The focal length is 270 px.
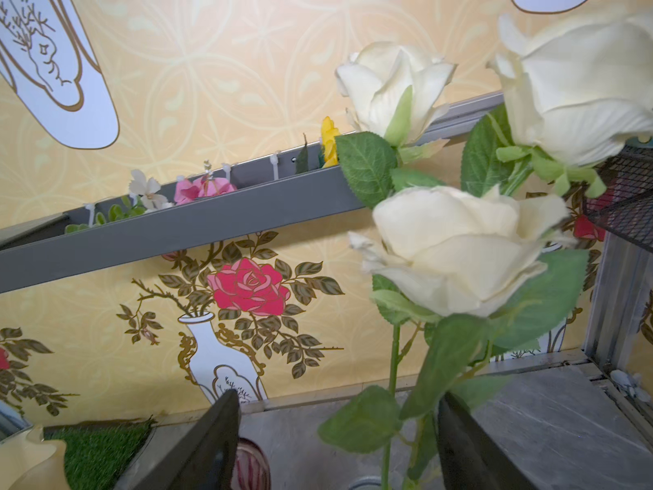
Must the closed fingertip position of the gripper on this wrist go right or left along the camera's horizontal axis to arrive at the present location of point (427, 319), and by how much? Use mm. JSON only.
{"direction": "right", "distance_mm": 35}

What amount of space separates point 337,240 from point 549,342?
1.368 ft

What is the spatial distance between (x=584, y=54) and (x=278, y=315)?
0.449 metres

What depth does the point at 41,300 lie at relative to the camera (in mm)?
474

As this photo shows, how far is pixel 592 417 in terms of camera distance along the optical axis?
1.234ft

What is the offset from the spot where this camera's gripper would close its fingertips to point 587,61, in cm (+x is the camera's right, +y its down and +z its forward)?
(9.4, -11.5, 0.6)

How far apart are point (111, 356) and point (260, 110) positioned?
0.511 metres

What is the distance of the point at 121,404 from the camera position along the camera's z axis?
1.905ft

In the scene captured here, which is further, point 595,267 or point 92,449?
point 92,449

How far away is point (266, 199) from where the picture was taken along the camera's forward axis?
219 mm

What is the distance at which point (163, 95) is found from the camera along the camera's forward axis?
1.100 ft

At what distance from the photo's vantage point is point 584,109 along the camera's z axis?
0.327 ft

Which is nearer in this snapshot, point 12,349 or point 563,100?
point 563,100

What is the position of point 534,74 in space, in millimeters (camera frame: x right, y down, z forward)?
(82, -62, 107)

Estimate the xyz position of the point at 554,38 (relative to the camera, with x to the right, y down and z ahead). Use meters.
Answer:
(0.093, -0.078, 0.110)

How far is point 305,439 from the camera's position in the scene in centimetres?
45.7

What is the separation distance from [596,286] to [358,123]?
49.6cm

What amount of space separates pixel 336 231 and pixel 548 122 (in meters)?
0.308

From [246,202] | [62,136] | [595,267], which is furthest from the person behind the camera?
[595,267]

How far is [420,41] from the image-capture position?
0.303 m

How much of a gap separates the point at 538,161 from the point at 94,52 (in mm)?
443

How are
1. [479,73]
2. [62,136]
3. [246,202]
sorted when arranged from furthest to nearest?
[62,136] > [479,73] > [246,202]

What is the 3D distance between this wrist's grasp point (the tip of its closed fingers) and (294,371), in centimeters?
46.9

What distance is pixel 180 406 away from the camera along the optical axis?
57.4cm

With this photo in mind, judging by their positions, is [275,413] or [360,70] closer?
[360,70]

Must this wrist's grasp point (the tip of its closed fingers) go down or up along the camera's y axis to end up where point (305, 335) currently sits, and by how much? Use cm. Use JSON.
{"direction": "down", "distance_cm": 9.9}

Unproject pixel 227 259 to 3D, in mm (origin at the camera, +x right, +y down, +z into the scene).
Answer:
(-152, 21, 431)
